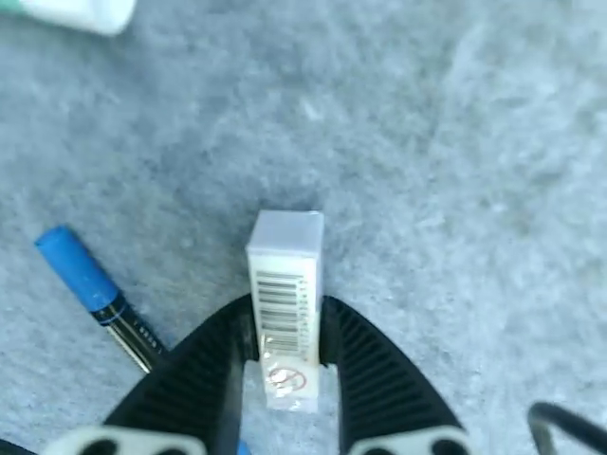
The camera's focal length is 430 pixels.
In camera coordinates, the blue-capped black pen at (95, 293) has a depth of 12.2 cm.
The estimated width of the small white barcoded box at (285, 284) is 1.7 cm.
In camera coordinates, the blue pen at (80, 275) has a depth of 11.9 cm.
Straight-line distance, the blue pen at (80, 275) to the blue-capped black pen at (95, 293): 0.7 cm.
